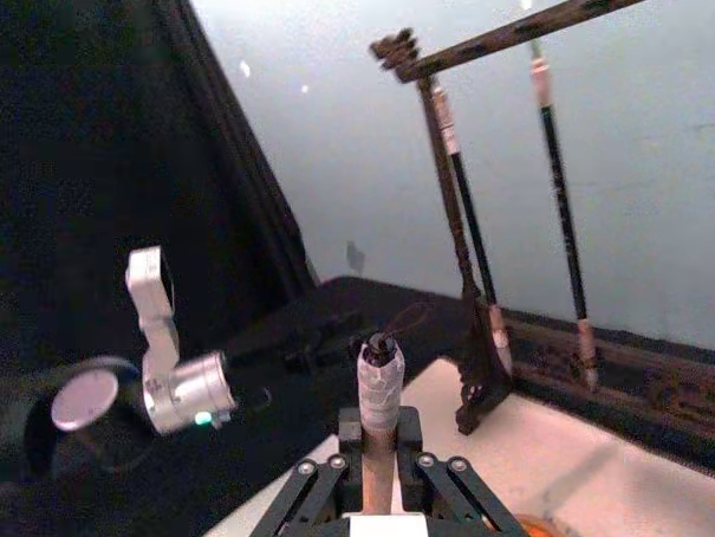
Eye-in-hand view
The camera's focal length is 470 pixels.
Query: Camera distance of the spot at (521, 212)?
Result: 56.2 cm.
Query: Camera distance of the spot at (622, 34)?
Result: 38.9 cm.
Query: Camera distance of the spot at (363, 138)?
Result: 73.2 cm.
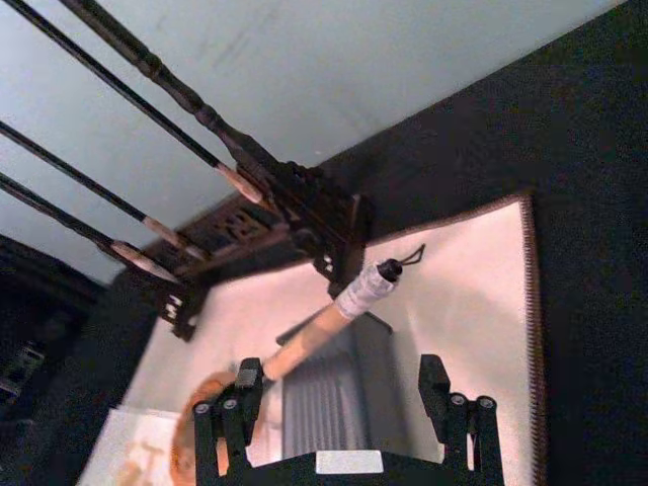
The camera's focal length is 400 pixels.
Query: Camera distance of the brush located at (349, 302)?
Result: 18.4 cm.
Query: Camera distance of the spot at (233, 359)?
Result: 38.4 cm.
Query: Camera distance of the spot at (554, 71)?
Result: 28.9 cm.
